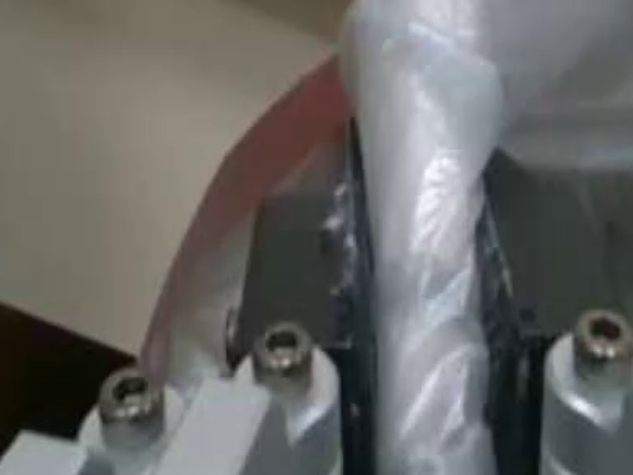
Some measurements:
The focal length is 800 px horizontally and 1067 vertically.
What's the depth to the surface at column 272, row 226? 12.4 cm.
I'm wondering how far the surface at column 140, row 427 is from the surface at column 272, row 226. Best guess: 3.5 cm.
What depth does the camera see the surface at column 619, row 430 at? 9.1 cm.
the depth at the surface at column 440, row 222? It's about 12.0 cm away.
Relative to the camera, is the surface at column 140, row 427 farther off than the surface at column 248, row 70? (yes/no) no
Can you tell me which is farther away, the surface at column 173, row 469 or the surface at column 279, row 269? That would be the surface at column 279, row 269.
